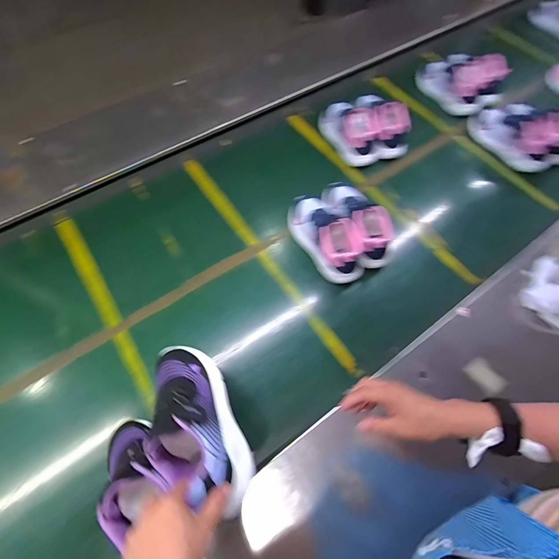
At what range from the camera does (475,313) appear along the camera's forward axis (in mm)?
589

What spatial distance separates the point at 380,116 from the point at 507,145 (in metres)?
0.369

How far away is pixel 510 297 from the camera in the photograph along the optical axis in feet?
1.966

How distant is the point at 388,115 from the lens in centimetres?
75.6

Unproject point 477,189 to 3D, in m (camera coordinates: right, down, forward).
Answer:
(0.662, -0.302, 0.957)

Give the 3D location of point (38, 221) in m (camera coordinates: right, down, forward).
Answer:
(-0.666, -0.161, 0.791)

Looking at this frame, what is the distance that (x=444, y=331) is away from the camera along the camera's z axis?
58.1 centimetres

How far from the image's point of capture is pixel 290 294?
64.4 centimetres

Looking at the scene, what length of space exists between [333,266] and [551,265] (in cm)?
48.2

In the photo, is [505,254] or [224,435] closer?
[224,435]

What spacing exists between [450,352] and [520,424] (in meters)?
0.266

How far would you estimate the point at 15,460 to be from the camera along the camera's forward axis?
1.671ft

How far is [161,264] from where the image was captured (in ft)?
2.269

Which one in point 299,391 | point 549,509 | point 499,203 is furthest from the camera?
point 499,203

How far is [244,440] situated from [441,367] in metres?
0.396

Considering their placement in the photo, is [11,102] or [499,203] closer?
[499,203]

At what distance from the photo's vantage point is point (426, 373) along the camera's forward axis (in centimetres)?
54.0

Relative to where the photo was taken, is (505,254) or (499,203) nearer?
(499,203)

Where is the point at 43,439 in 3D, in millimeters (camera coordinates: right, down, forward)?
(-438, 298, 533)

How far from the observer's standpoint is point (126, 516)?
356 millimetres

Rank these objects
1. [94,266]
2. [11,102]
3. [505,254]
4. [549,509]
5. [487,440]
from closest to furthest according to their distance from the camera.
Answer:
1. [549,509]
2. [487,440]
3. [94,266]
4. [505,254]
5. [11,102]

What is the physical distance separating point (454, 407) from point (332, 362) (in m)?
0.245

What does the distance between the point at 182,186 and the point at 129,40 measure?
64.75 inches
